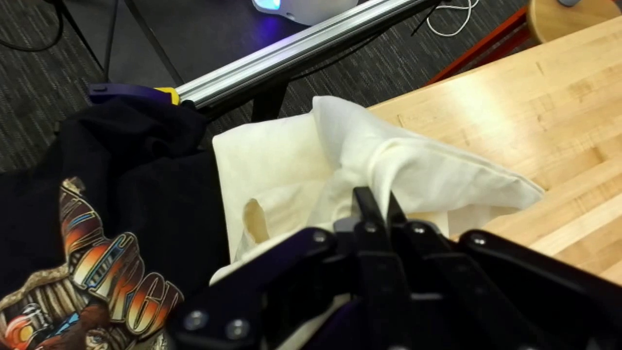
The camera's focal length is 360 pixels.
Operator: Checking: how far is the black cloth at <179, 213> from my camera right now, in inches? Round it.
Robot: 13 in
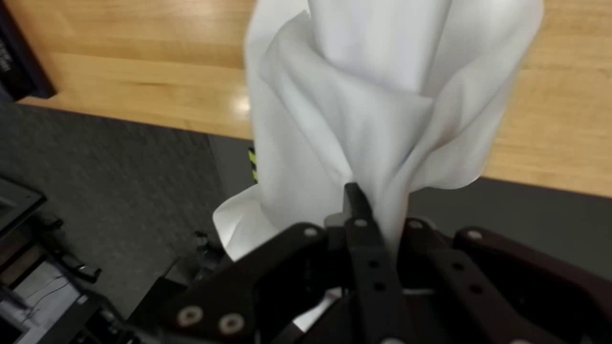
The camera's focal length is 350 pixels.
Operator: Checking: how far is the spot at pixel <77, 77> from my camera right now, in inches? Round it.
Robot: 19 in
